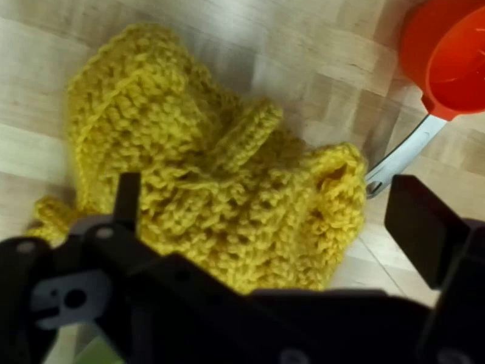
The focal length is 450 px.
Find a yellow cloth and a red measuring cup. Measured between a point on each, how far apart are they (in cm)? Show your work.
Yellow cloth: pixel (253, 200), depth ≈ 19.1 cm
Red measuring cup: pixel (478, 36), depth ≈ 25.0 cm
Gap across the image ≈ 15.9 cm
Depth gap = 25.0 − 19.1 = 5.9 cm
Total distance = √(gap across the image² + depth gap²) = √(15.9² + 5.9²) = 17.0 cm
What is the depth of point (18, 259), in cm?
10.2
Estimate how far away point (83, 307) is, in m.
0.115
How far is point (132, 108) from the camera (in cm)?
19.4
